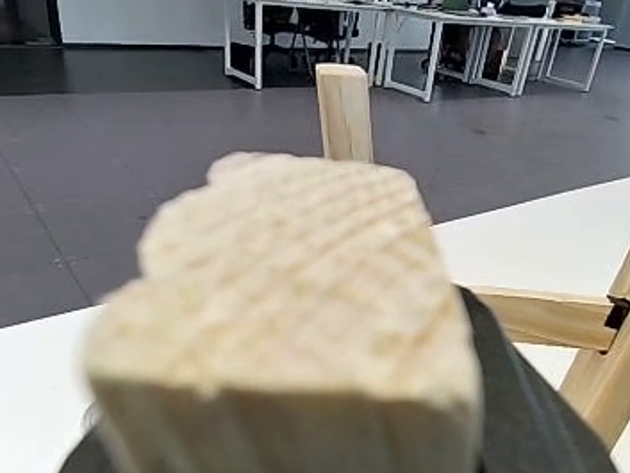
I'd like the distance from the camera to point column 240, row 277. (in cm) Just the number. 6.1
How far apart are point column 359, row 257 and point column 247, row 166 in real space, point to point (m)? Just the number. 0.027
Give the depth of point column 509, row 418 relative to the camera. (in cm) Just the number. 5.8
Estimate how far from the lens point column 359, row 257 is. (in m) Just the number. 0.064
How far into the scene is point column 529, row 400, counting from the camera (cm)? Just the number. 6.0
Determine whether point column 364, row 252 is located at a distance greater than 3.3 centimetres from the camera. Yes.
